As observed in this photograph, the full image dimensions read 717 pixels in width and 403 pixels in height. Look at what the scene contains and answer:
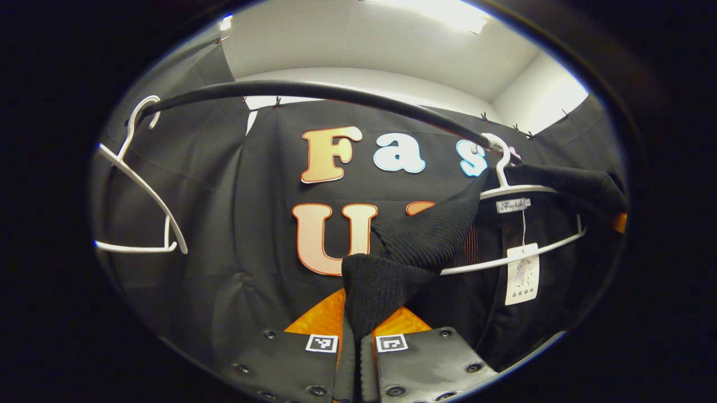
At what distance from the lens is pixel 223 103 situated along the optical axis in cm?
52.1

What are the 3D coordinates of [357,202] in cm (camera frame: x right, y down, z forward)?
(0.0, -0.4, 68.2)

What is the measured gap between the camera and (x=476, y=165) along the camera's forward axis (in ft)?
2.287

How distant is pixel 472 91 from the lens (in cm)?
145.2

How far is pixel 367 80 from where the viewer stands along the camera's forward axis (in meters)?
1.328

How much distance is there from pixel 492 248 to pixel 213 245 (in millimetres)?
806

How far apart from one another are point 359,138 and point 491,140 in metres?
0.680

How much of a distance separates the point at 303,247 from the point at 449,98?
1.981m

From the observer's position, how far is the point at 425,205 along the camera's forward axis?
665 mm

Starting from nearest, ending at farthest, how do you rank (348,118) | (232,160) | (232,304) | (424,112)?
(424,112)
(232,304)
(232,160)
(348,118)

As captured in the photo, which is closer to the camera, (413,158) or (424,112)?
(424,112)

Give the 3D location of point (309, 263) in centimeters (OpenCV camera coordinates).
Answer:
(-18.6, 26.2, 64.2)

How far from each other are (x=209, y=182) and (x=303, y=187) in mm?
415

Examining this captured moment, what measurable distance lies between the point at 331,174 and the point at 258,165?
38.2 centimetres

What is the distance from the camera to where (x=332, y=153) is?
762 millimetres

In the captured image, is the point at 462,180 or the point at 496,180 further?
the point at 462,180

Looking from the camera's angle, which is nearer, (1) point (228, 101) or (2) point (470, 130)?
(2) point (470, 130)

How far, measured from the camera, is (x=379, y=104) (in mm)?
141

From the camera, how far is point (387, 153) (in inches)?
29.98

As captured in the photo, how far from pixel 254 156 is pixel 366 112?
64.4cm

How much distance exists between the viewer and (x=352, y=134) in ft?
2.635

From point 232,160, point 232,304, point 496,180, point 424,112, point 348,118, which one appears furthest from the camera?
point 348,118

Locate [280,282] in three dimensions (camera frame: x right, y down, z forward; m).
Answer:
(-0.333, 0.387, 0.659)
